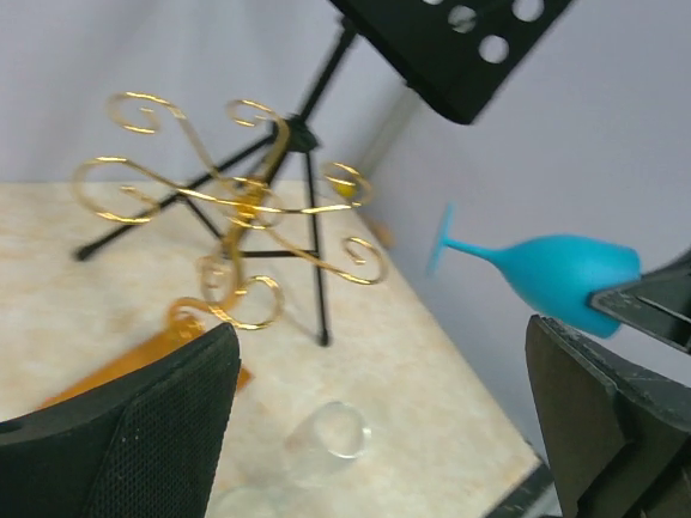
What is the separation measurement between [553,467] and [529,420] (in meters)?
0.878

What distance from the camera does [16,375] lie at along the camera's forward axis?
57.2cm

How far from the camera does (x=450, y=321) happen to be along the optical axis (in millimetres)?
1063

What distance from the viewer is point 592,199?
2.697 feet

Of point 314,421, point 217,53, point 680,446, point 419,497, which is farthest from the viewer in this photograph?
point 217,53

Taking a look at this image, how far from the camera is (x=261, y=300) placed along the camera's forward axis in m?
0.809

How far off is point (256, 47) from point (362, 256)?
1.378ft

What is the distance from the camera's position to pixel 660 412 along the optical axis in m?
0.077

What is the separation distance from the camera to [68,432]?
7.6cm

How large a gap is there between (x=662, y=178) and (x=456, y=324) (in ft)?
1.553

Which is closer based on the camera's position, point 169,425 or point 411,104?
point 169,425

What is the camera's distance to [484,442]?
0.834 metres

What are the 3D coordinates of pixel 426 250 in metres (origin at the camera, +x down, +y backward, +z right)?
(-0.018, -1.082, 0.173)

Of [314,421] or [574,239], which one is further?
[314,421]

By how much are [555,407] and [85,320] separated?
64.4 cm

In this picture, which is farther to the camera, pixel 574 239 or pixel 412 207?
pixel 412 207

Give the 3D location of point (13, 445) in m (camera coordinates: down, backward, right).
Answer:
(0.023, -0.068, -0.041)

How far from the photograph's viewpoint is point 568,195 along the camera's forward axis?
0.851 metres

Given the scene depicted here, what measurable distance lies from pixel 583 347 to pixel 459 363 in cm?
86.0

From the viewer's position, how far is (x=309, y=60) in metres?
0.861

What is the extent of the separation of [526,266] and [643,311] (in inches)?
3.81

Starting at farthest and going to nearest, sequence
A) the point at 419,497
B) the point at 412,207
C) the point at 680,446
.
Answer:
the point at 412,207, the point at 419,497, the point at 680,446

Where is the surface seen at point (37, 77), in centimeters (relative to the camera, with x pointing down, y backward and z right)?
(-21.8, -64.8, -36.7)
